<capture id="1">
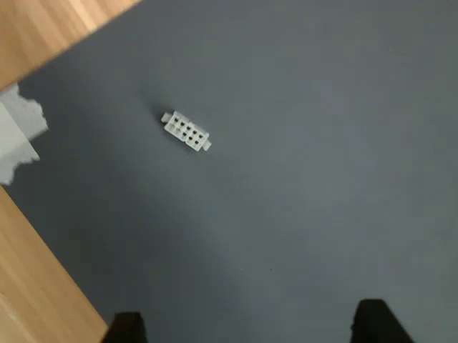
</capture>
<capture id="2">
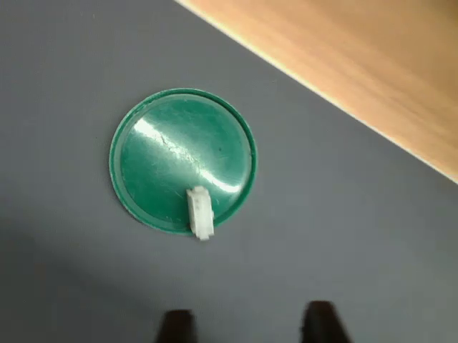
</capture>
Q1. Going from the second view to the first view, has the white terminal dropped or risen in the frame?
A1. risen

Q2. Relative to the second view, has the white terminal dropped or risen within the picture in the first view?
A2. risen

